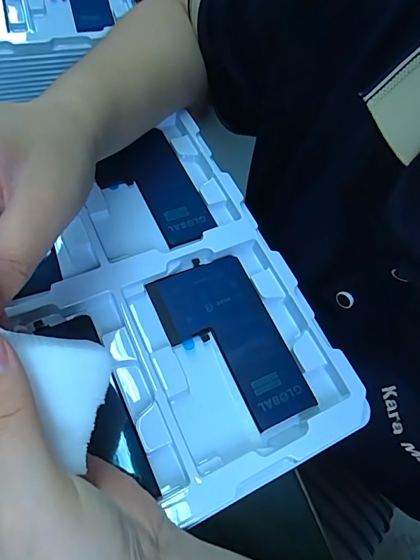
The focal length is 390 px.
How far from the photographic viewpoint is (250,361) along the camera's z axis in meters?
0.24

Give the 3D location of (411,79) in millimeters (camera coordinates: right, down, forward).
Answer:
(92, -91, 178)

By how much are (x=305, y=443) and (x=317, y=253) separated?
11.9cm

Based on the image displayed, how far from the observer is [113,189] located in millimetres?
285

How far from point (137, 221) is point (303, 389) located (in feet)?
0.51

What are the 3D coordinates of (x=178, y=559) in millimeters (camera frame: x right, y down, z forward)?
(-13, 115, 161)

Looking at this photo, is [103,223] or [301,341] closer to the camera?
[301,341]

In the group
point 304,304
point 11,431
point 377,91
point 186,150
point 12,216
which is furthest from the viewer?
point 186,150

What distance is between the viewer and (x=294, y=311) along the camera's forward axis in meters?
0.25

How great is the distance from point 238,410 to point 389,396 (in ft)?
0.30

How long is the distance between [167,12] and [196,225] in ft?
0.58

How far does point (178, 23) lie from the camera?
30.8cm

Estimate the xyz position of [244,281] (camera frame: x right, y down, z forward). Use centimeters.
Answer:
(2.3, 0.1, 26.0)

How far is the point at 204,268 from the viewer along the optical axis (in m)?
0.26

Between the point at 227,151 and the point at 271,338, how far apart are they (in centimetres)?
32.0

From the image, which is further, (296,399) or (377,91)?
(296,399)

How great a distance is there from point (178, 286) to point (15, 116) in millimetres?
132

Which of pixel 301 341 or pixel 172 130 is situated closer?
pixel 301 341

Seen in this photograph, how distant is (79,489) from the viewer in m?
0.13

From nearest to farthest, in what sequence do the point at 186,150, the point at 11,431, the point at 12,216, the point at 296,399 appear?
the point at 11,431, the point at 12,216, the point at 296,399, the point at 186,150

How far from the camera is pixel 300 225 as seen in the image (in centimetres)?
27.1

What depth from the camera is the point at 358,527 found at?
45.3 centimetres

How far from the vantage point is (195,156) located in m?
0.31
